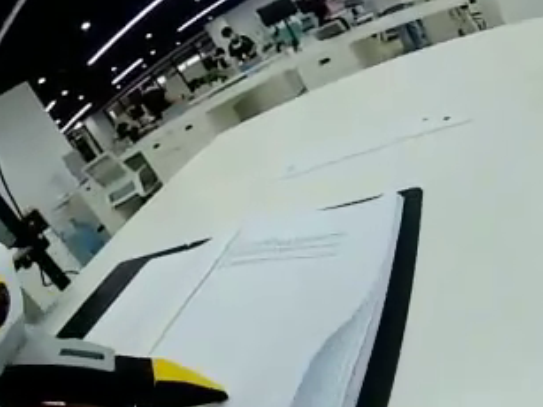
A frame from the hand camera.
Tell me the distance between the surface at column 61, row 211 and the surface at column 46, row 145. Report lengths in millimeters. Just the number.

951

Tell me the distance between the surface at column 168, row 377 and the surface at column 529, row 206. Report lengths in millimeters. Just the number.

270

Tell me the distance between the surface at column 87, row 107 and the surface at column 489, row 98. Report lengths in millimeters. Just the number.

5878

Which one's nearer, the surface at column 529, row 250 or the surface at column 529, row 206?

surface at column 529, row 250

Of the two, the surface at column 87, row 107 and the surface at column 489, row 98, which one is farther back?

surface at column 87, row 107

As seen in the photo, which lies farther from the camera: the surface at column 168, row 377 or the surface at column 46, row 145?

surface at column 46, row 145

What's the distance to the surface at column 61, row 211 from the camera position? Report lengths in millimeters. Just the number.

3907

